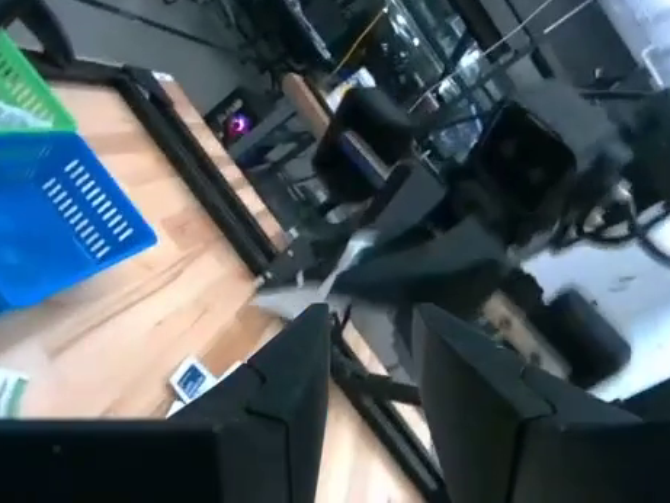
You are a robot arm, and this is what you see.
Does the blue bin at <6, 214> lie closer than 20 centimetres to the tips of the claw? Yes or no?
No.
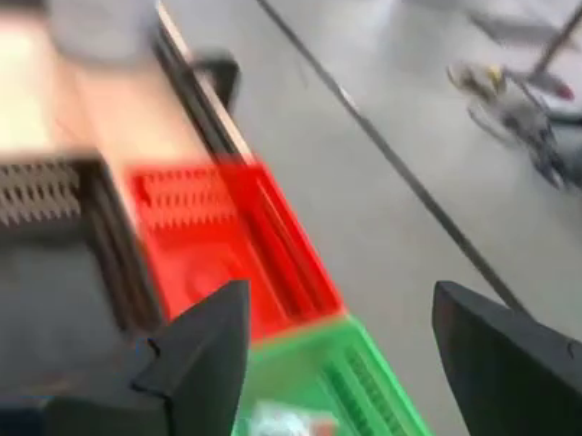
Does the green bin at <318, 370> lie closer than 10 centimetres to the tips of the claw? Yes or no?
No.
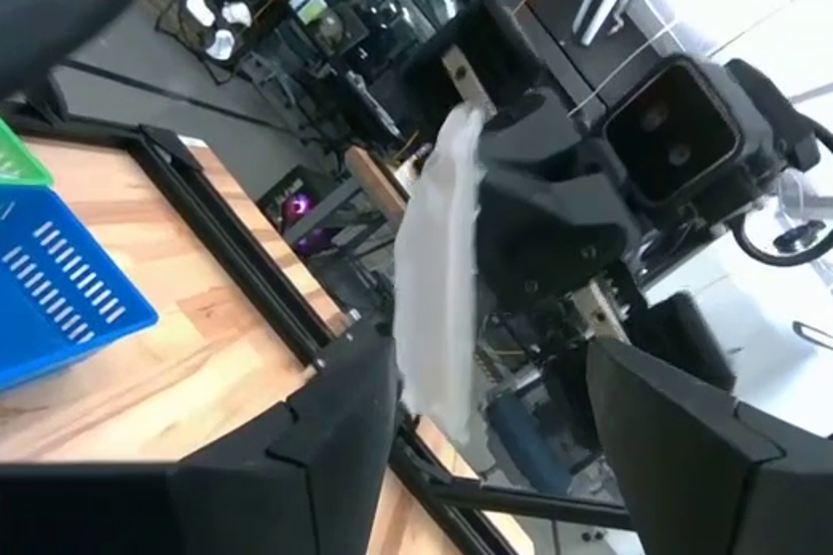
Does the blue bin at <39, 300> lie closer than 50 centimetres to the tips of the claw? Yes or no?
Yes.
